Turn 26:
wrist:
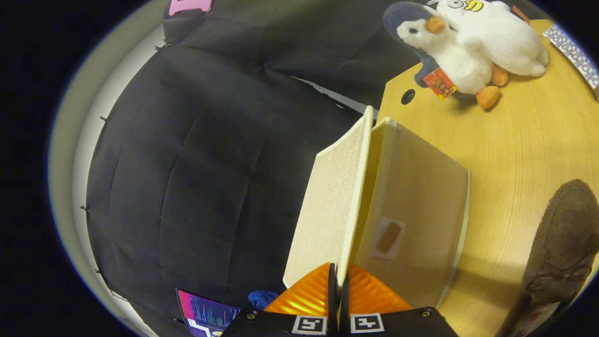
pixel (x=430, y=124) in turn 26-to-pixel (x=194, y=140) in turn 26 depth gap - 17.9 in
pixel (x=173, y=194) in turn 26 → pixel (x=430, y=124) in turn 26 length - 38.2 in
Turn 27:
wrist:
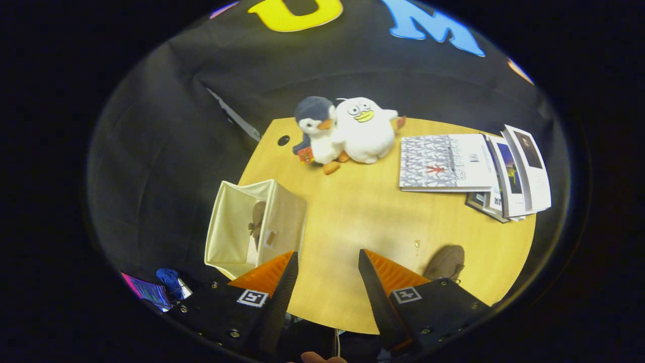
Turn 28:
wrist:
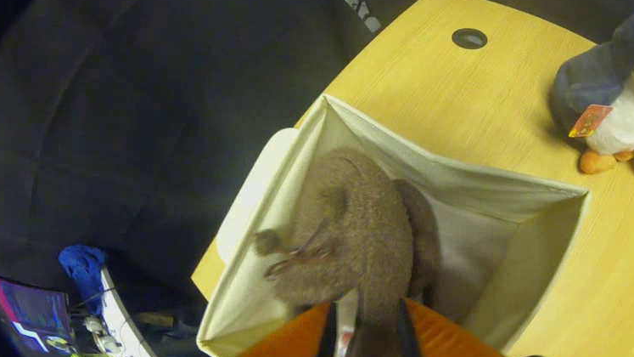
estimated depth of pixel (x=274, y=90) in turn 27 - 22.5 in
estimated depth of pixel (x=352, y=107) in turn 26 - 39.7 in
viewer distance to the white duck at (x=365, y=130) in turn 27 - 14.2 in
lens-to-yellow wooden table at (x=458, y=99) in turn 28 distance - 13.0 in
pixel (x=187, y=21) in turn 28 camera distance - 18.1 in
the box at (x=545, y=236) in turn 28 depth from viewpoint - 5.7 in
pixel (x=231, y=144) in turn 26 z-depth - 32.3 in
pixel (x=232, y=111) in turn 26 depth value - 32.5 in
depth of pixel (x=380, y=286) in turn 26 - 3.5 in
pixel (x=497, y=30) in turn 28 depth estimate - 12.8 in
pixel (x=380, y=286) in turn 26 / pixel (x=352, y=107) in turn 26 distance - 41.6 in
